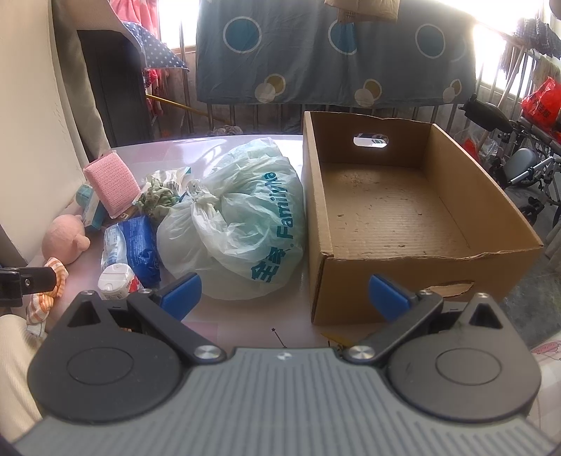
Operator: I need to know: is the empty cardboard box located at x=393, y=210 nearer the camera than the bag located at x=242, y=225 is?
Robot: nope
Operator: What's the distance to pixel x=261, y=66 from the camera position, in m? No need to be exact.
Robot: 1.28 meters
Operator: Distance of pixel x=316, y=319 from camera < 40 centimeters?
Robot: yep
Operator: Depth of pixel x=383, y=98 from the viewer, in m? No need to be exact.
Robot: 1.35 meters
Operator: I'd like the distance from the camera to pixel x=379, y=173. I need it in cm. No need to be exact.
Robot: 51 centimeters
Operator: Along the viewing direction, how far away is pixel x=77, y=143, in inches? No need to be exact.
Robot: 19 inches
